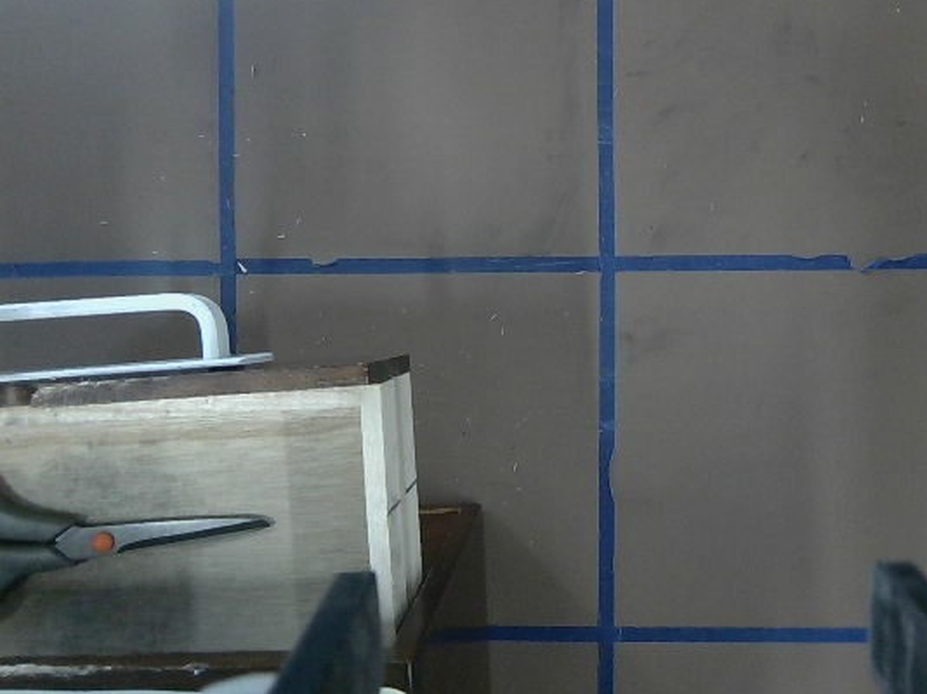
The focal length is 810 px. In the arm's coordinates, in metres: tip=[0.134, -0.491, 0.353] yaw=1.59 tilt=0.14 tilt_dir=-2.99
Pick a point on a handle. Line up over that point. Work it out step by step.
Handle: pixel (202, 309)
Going straight down, the gripper lands at: (594, 406)
Gap right in the picture ≈ -0.248 m
Gap up in the picture ≈ 0.068 m
Picture right, in the arm's axes = (cos(yaw), sin(yaw)) = (cos(1.59), sin(1.59)) = (-0.019, 1.000)
Picture up, in the arm's axes = (-sin(yaw), cos(yaw)) = (-1.000, -0.019)
Move = gap right × picture right + gap up × picture up = -0.248 × (-0.019, 1.000) + 0.068 × (-1.000, -0.019) = (-0.063, -0.249) m
New position = tip + move = (0.134, -0.491) + (-0.063, -0.249) = (0.071, -0.740) m
Length of the move = √((-0.063)² + (-0.249)²) = 0.257 m
Lined up before moving (within 0.02 m)? 0.257 ≥ 0.02, so no
